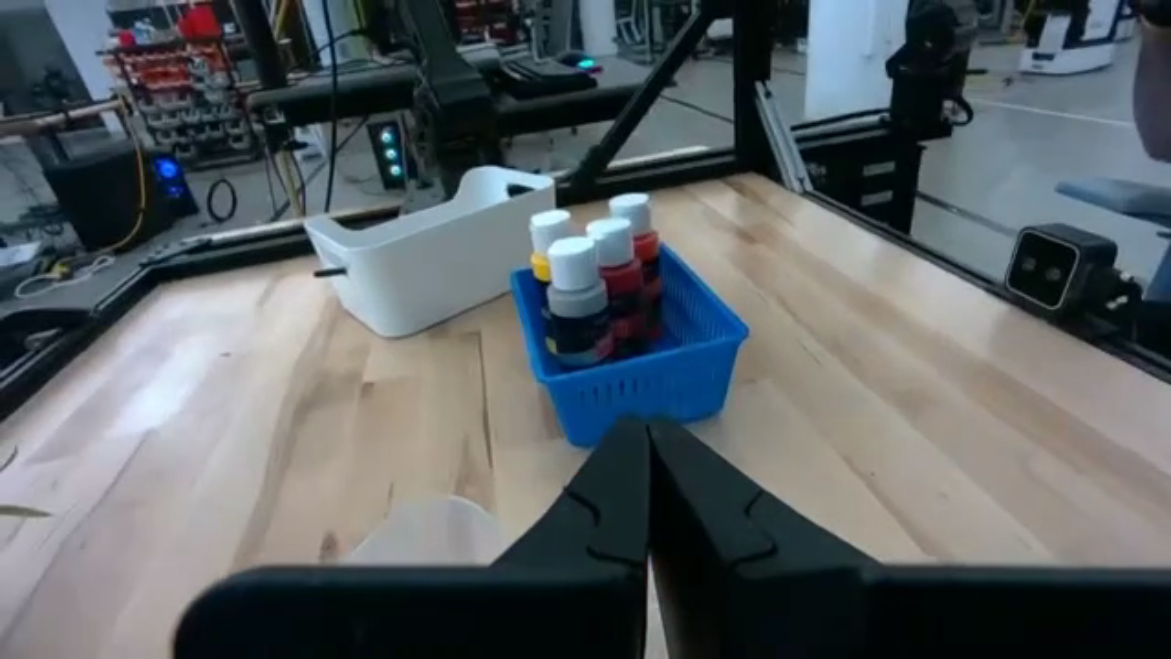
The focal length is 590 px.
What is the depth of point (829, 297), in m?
0.45
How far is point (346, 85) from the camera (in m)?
1.10
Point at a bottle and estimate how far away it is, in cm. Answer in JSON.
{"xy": [579, 304], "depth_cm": 32.4}
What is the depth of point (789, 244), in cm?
54.2
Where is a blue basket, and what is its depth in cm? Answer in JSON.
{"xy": [668, 383], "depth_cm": 31.1}
